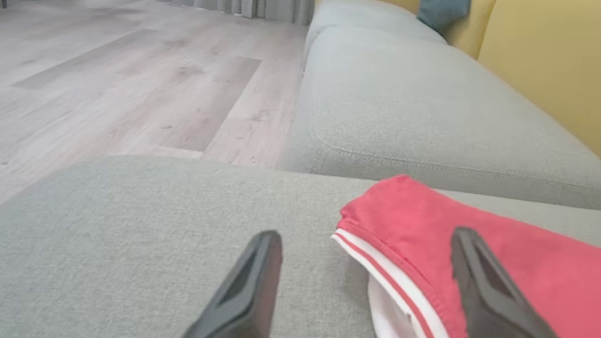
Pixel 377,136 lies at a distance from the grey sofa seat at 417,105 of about 0.15 m.
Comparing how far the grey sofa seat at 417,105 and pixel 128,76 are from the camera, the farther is pixel 128,76.
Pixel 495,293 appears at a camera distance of 0.07 m.
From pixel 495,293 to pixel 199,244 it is 0.28 m.
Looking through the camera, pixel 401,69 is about 0.99 m away.
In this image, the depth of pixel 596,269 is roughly 0.28 m.
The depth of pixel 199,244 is 0.33 m.
